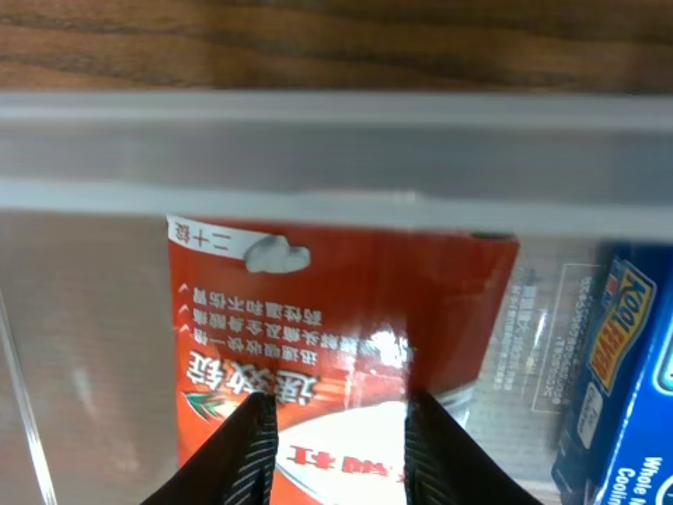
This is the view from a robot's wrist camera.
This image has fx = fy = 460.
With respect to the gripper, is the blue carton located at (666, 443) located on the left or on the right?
Right.
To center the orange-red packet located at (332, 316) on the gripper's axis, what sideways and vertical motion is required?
2 mm right, 21 mm up.
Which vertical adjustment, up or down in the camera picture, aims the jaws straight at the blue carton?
Down.
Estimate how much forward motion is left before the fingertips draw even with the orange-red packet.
5 mm.
